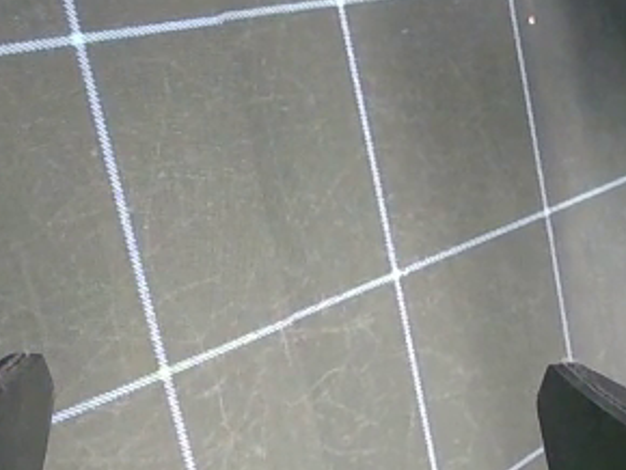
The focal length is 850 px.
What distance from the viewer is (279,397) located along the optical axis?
30.4 cm

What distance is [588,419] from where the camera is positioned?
12.3 cm

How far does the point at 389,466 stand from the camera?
1.107 feet

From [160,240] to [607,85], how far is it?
0.890ft

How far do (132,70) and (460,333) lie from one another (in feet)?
0.59

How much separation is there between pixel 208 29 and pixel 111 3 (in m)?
0.04

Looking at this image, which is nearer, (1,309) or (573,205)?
(1,309)

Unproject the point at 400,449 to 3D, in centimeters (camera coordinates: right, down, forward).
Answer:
(3.5, 8.7, 34.1)

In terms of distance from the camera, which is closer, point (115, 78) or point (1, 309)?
point (1, 309)

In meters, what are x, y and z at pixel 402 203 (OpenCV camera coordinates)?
(0.036, -0.012, 0.345)

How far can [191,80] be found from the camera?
11.20 inches

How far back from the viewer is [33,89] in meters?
0.25

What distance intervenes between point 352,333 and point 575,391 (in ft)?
0.65

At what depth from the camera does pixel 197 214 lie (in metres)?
0.28

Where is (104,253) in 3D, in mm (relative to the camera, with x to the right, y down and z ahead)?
(-65, 6, 263)

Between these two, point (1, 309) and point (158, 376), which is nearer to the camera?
point (1, 309)

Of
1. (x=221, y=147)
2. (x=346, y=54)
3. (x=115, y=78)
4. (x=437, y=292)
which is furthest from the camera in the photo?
(x=437, y=292)

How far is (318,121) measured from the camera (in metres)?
0.32

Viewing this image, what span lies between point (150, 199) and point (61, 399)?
68 millimetres

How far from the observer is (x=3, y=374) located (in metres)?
0.13

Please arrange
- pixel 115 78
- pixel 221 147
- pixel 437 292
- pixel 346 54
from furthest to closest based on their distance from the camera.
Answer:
pixel 437 292 > pixel 346 54 > pixel 221 147 > pixel 115 78

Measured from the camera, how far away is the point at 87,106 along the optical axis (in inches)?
10.27

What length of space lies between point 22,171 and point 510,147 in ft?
0.74
